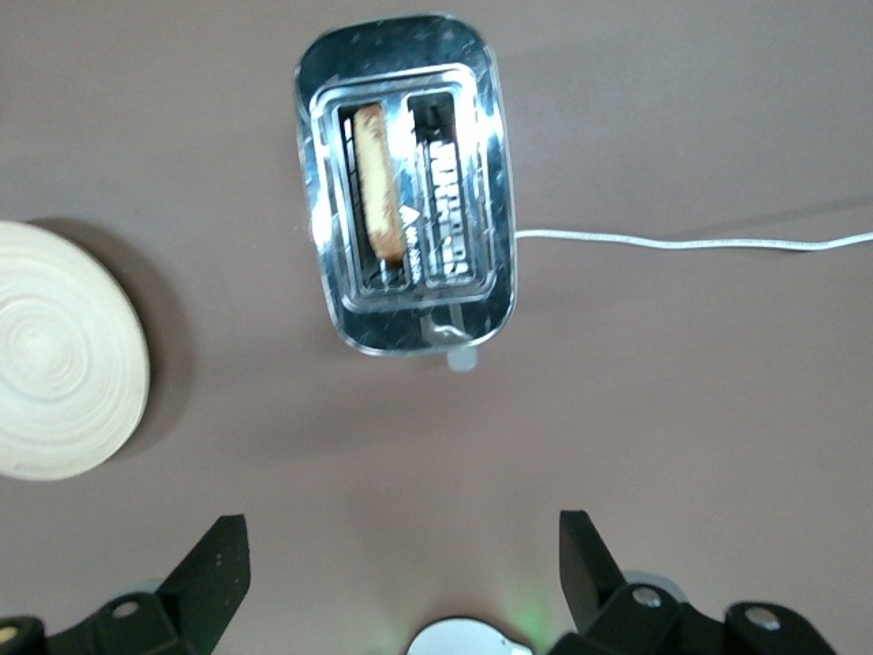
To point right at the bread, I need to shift 3.5 centimeters left and 14.1 centimeters up.
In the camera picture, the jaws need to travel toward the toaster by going up.
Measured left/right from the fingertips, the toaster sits 1.3 centimeters left.
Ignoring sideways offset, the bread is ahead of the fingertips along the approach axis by 25.3 centimeters.
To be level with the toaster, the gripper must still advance 25.3 centimeters.
